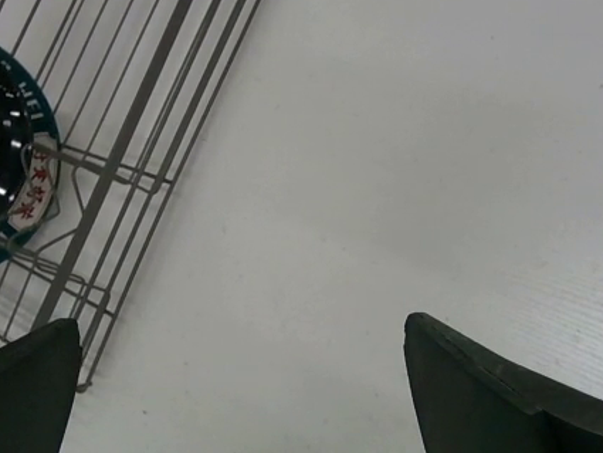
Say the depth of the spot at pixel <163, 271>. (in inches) It's about 16.8 inches away.
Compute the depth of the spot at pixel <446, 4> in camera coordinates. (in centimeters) It's roughly 40.4 centimeters from the lens.
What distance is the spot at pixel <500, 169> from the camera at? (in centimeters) Its depth is about 35.8 centimeters.
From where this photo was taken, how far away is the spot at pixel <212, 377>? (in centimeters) It's 38.7 centimeters away.
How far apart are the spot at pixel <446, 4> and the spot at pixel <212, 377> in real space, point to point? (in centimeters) Estimated: 30.7 centimeters.
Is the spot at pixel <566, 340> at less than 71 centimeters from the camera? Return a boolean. true
